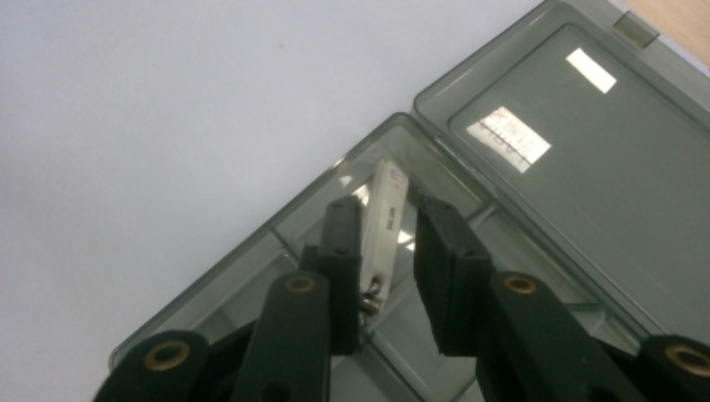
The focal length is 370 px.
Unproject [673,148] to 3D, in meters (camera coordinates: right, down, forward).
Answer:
(0.154, -0.025, 0.174)

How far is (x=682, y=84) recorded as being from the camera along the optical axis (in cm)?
18.1

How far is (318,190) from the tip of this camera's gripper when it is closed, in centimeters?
6.4

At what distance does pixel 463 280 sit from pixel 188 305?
129 mm

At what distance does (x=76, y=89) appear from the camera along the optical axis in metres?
0.182

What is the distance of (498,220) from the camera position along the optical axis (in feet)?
0.539

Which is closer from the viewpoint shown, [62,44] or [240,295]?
[240,295]

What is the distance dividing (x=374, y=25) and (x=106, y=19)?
14.3 centimetres

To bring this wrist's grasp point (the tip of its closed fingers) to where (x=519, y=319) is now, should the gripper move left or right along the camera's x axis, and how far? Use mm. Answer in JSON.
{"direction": "right", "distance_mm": 18}

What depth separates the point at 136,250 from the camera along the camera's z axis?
0.532 feet

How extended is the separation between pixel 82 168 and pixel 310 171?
4.26 inches

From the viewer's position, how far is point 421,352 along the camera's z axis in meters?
0.153

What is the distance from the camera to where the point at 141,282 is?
15.9 centimetres

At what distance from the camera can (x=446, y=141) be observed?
0.172m

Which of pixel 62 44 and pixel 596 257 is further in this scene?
pixel 62 44

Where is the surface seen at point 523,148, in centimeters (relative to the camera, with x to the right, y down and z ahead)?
(8.0, -2.5, 17.1)

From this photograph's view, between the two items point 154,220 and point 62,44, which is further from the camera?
point 62,44

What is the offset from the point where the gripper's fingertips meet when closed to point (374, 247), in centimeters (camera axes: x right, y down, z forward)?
(-0.2, 0.8, 0.5)

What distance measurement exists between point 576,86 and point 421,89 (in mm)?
77

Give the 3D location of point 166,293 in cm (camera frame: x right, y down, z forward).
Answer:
(-8.2, 4.1, 15.7)

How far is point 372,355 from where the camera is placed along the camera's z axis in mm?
152

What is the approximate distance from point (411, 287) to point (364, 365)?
38 millimetres

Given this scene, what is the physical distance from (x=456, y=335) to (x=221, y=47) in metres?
0.181

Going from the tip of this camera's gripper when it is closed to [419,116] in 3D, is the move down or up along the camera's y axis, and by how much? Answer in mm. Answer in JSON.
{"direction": "up", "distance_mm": 48}

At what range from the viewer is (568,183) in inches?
6.61
